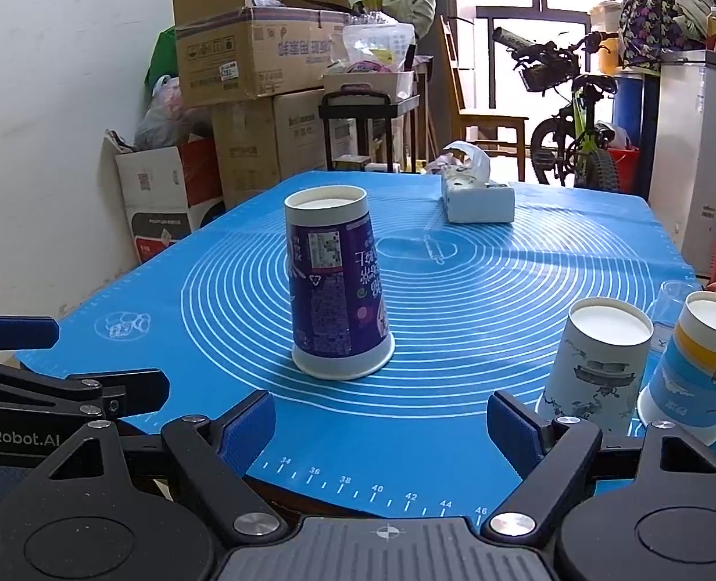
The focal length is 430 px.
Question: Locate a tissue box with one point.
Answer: (476, 196)

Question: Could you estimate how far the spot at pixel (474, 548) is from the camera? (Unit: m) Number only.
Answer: 0.050

